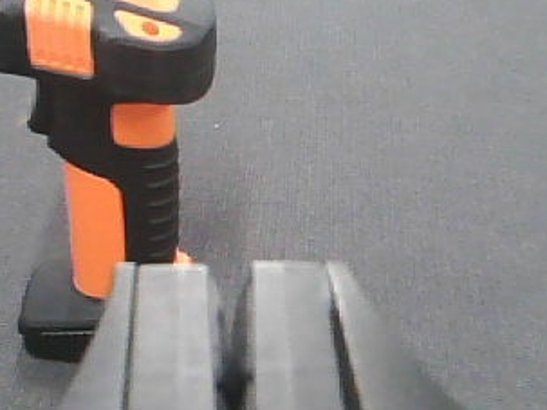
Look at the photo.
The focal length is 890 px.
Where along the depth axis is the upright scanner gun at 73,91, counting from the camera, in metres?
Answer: Roughly 0.304m from the viewpoint.
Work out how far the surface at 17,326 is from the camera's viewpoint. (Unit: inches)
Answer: Roughly 14.8in.
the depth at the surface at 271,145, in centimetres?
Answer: 51.1cm or so.
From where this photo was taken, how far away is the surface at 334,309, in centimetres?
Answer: It's 10.5cm away.
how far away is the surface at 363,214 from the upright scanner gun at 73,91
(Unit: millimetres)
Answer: approx 204mm
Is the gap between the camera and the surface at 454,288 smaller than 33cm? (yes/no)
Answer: no
